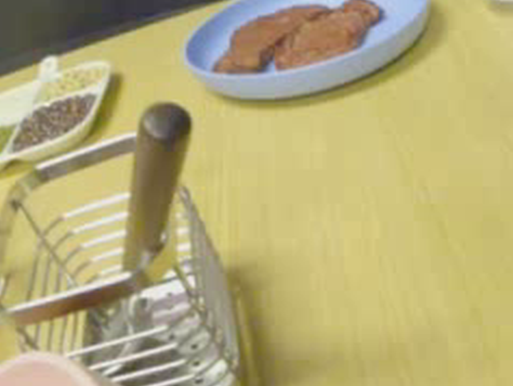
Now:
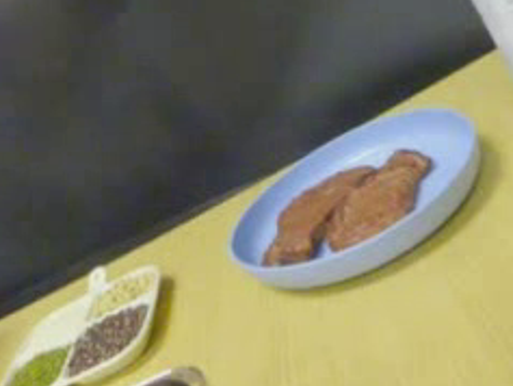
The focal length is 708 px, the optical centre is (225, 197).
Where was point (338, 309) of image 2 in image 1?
[276, 121]
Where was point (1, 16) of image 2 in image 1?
out of view
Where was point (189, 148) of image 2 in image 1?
out of view
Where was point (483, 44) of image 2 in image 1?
out of view
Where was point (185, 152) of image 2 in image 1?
out of view
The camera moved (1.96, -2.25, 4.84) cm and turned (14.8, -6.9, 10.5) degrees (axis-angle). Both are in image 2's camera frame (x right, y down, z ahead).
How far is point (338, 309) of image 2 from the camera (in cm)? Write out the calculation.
In image 1: (276, 121)
Lens distortion: too large to triangulate
Estimated depth ≈ 40.7 cm
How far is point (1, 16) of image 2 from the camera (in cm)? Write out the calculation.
In image 1: out of view, so can't triangulate
Estimated depth ≈ 78.7 cm
